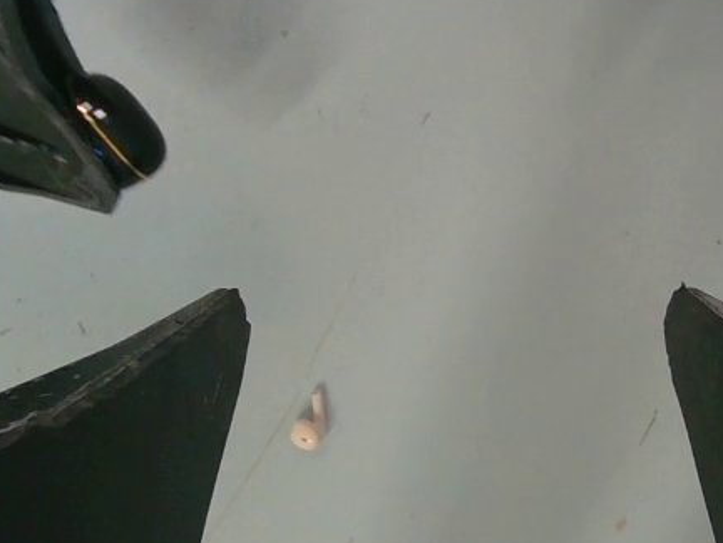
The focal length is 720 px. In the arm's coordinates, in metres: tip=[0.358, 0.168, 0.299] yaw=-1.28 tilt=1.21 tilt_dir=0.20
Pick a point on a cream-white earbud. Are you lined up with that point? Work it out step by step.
Cream-white earbud: at (307, 434)
Where the gripper would land if it went straight down: (345, 398)
Offset right in the picture ≈ -0.020 m
Offset up in the picture ≈ -0.021 m
Picture right, in the arm's axes = (cos(yaw), sin(yaw)) = (cos(-1.28), sin(-1.28)) = (0.287, -0.958)
Picture up, in the arm's axes = (-sin(yaw), cos(yaw)) = (0.958, 0.287)
Move = offset right * picture right + offset up * picture up = -0.020 * (0.287, -0.958) + (-0.021) * (0.958, 0.287) = (-0.026, 0.013) m
Goal = tip + move = (0.358, 0.168) + (-0.026, 0.013) = (0.332, 0.181) m
Distance to move = sqrt((-0.026)^2 + 0.013^2) = 0.029 m
Lined up (within 0.02 m)? 0.029 >= 0.02, so no
